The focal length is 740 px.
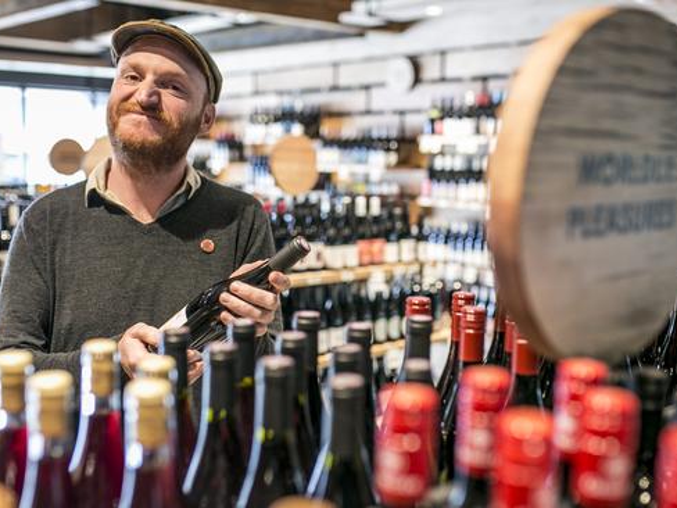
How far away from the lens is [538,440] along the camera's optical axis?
487 millimetres

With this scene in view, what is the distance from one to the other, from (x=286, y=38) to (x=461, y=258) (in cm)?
306

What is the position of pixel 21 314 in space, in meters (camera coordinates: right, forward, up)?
(-0.71, 1.63, -0.14)

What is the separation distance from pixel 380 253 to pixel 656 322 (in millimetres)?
3207

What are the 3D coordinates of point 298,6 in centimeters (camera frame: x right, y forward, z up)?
(-25, 458, 153)

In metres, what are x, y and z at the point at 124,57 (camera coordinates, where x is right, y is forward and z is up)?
(-0.51, 1.76, 0.47)

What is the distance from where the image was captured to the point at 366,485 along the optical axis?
85 centimetres

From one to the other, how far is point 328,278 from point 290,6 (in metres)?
1.87

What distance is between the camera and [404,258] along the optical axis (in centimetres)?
416

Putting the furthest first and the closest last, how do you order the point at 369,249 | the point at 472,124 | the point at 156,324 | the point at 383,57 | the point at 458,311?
the point at 383,57
the point at 472,124
the point at 369,249
the point at 156,324
the point at 458,311

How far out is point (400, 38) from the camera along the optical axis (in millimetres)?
6464

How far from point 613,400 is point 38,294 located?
145 centimetres

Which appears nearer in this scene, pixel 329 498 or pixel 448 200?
pixel 329 498

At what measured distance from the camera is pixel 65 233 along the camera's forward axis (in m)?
1.73

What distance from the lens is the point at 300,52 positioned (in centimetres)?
738

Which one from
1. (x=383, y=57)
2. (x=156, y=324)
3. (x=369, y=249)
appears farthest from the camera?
(x=383, y=57)

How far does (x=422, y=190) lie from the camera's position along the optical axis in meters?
6.19

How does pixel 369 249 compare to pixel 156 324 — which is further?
pixel 369 249

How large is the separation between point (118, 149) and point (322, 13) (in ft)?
10.8

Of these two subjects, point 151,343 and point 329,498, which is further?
point 151,343

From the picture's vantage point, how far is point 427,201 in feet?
19.3

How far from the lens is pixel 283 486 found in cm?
85

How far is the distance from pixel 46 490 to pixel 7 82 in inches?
354
